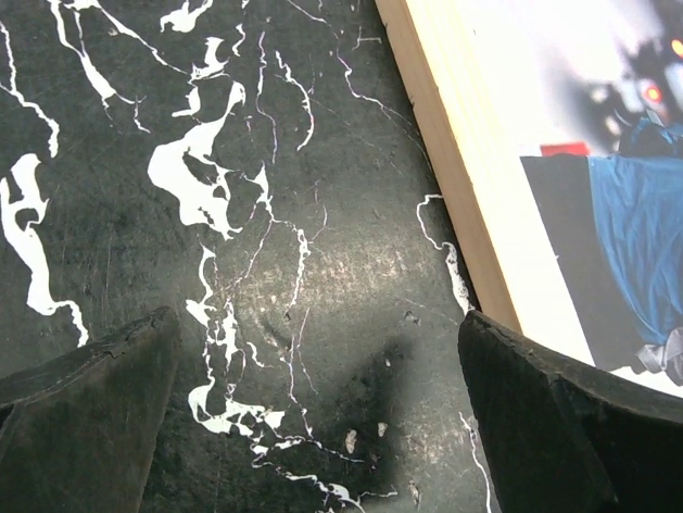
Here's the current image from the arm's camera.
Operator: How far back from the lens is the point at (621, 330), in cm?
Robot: about 18.8 cm
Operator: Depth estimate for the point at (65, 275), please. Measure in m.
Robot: about 0.144 m
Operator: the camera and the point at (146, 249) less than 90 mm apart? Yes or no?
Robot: no
